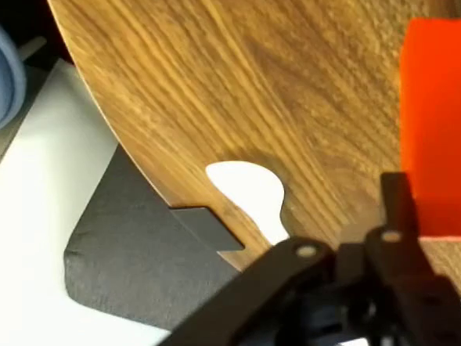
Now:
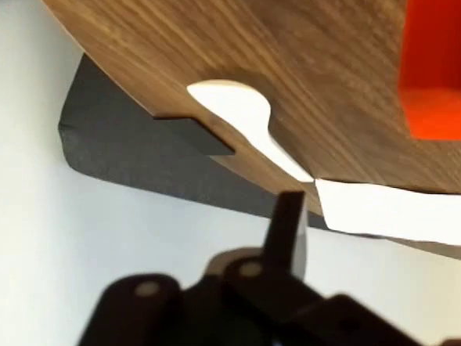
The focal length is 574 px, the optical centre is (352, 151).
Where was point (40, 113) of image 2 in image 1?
[48, 240]
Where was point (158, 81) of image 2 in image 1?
[179, 165]
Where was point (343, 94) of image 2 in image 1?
[353, 178]
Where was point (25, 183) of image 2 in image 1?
[21, 313]
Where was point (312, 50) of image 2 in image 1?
[327, 130]
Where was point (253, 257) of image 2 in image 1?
on the gripper
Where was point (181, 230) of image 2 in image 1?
out of view
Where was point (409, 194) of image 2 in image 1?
hidden
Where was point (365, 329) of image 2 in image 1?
on the gripper
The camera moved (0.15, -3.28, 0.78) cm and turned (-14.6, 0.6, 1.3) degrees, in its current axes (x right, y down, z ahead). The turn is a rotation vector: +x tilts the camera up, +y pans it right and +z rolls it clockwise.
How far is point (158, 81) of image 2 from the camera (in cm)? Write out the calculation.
Same point in image 1: (179, 165)
Lens distortion: small
Without the rotation = (179, 165) rotated by (14.6, -0.6, -1.3) degrees = (166, 20)
Parallax in y = 20 - 81 = -61 px
Pixels from centre = 20 - 151 = -131 px
Depth = (focal length * move down - pixels from centre * move ahead) / parallax = (574 * (-3.28) - (-131) * 0.78) / (-61) = (-1882.72 - (-102.18)) / (-61) = -1780.54 / (-61) = 29.2 cm
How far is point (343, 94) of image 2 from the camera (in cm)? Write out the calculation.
Same point in image 1: (353, 178)
Lens distortion: small
Without the rotation = (353, 178) rotated by (14.6, -0.6, -1.3) degrees = (346, 30)
Parallax in y = 30 - 94 = -64 px
Pixels from centre = 30 - 151 = -121 px
Depth = (focal length * move down - pixels from centre * move ahead) / parallax = (574 * (-3.28) - (-121) * 0.78) / (-64) = (-1882.72 - (-94.38)) / (-64) = -1788.34 / (-64) = 27.9 cm
